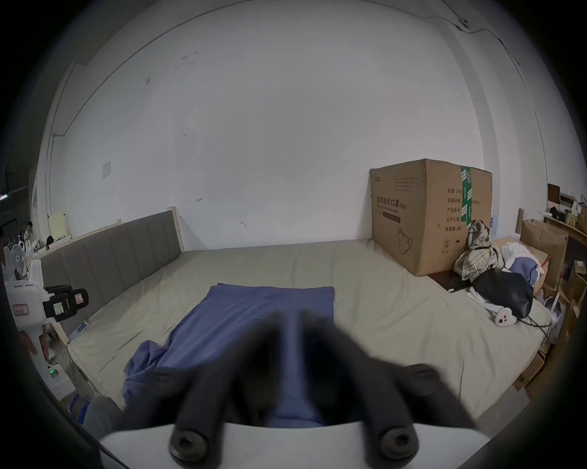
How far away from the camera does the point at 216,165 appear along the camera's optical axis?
1110mm

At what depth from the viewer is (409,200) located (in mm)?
660

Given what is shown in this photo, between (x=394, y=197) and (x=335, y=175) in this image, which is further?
(x=335, y=175)

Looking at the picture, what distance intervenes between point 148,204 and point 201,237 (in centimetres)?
64.8

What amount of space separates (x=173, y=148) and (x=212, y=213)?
2.177ft

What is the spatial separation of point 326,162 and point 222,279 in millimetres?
947

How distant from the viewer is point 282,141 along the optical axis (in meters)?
1.057

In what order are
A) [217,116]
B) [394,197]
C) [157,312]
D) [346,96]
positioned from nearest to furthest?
[157,312], [394,197], [346,96], [217,116]

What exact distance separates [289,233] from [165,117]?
1471mm

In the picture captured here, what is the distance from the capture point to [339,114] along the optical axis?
0.979 metres

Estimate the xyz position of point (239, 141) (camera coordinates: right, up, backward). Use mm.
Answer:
(-379, 655, -1062)

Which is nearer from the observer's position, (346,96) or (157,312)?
(157,312)

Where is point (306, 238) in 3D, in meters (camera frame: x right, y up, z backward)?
(0.089, -0.025, -1.224)

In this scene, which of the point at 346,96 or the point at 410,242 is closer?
the point at 410,242

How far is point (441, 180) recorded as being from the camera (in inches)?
19.91

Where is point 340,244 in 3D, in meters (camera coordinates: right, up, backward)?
(0.308, -0.060, -1.127)

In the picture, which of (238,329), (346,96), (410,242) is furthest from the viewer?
(346,96)

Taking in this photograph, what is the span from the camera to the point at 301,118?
3.295 feet

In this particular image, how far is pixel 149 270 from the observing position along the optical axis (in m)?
0.850

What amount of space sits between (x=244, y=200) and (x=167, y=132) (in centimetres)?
94.6

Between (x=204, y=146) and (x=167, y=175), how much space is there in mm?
414

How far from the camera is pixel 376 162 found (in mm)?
1060

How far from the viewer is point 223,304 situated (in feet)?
1.886
